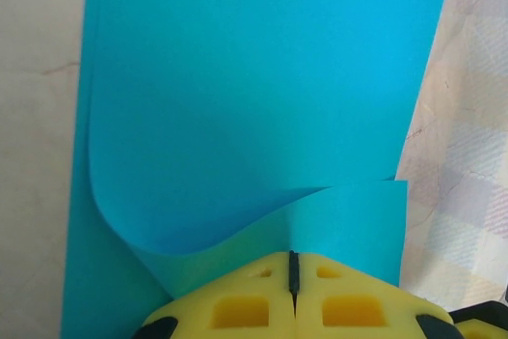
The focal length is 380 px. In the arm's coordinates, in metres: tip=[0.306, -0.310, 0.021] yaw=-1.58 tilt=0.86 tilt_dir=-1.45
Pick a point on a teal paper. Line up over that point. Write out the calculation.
Teal paper: at (259, 33)
Where the gripper would land: (284, 269)
Gap right in the picture ≈ -0.008 m
Gap up in the picture ≈ 0.058 m
Picture right, in the arm's axes = (cos(yaw), sin(yaw)) = (cos(-1.58), sin(-1.58)) = (-0.009, -1.000)
Picture up, in the arm's axes = (-sin(yaw), cos(yaw)) = (1.000, -0.009)
Move = gap right × picture right + gap up × picture up = -0.008 × (-0.009, -1.000) + 0.058 × (1.000, -0.009) = (0.058, 0.007) m
Target = tip + move = (0.306, -0.310) + (0.058, 0.007) = (0.364, -0.303) m
Length of the move = √(0.058² + 0.007²) = 0.058 m
Lined up to begin with (within 0.02 m)? 0.058 ≥ 0.02, so no
